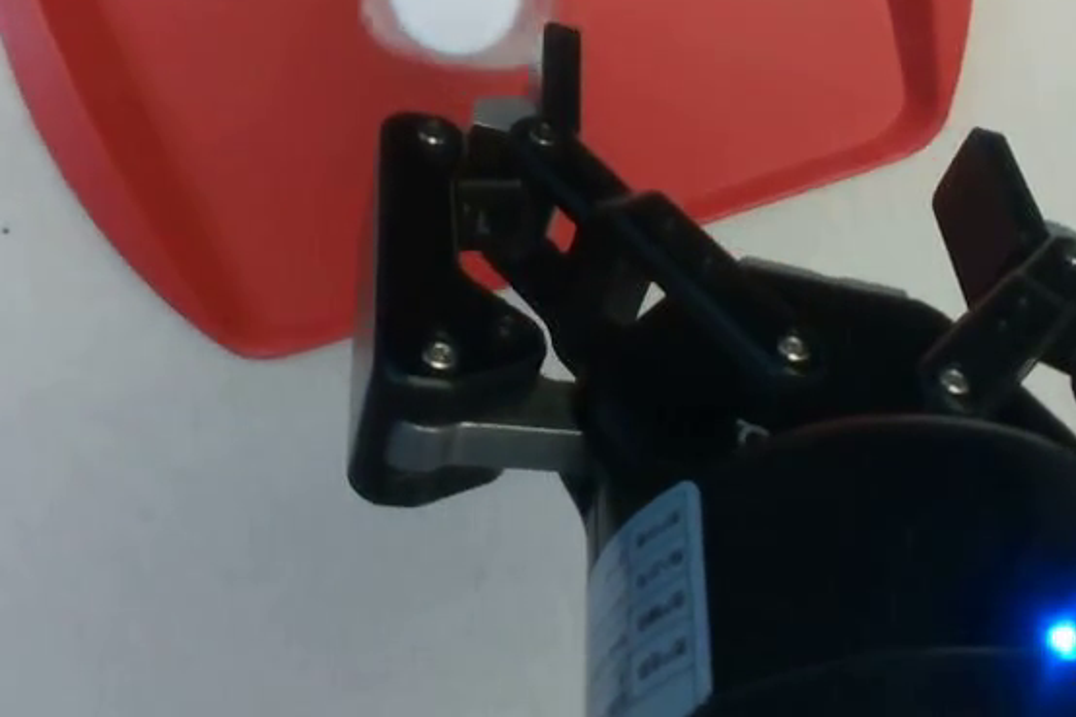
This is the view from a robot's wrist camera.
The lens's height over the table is 517 millimetres.
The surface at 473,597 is 0 millimetres above the table.
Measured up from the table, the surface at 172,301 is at 17 millimetres.
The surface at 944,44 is 22 millimetres above the table.
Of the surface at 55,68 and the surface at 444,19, the surface at 55,68 is lower.
